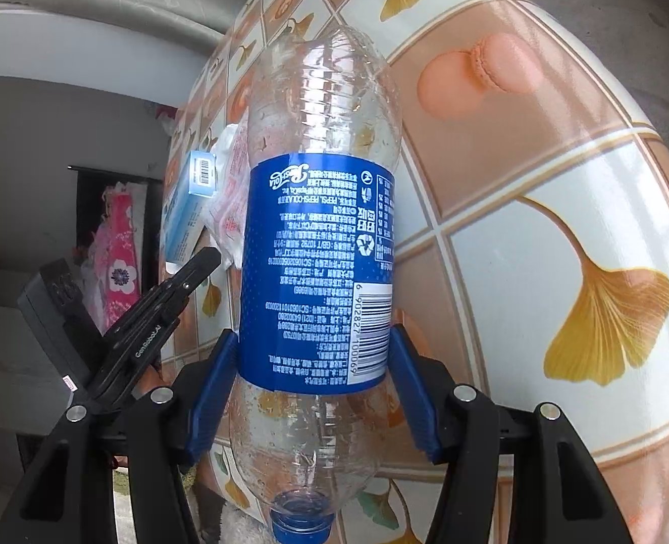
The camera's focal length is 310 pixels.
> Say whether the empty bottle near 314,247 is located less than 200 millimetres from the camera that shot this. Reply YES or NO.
YES
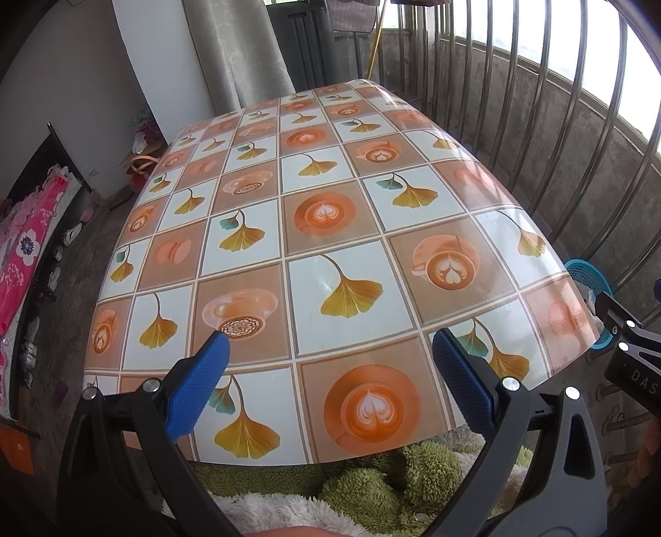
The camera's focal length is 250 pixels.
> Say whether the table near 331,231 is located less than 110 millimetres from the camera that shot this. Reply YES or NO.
NO
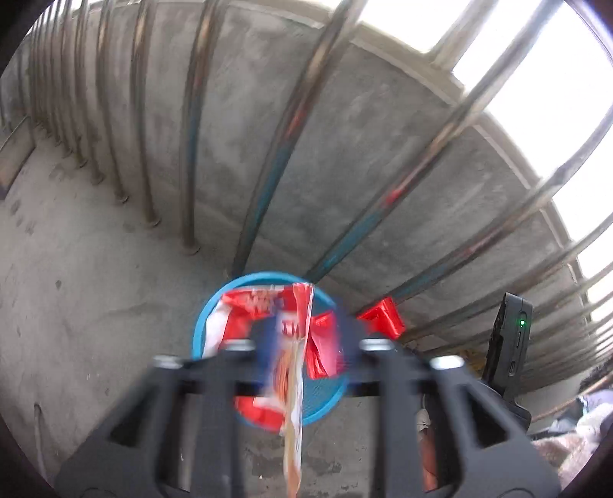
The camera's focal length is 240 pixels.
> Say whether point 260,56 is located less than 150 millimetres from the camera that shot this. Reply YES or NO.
NO
